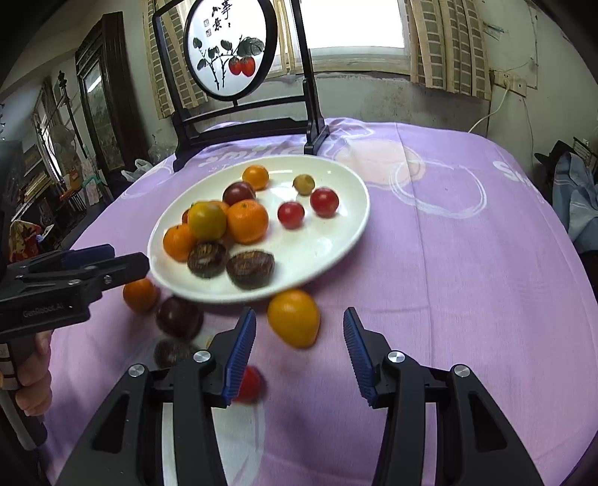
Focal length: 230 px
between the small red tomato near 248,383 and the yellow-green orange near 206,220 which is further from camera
Looks like the yellow-green orange.
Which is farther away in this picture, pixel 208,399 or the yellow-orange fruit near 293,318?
The yellow-orange fruit near 293,318 is farther.
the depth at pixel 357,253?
It's about 21.6 centimeters away.
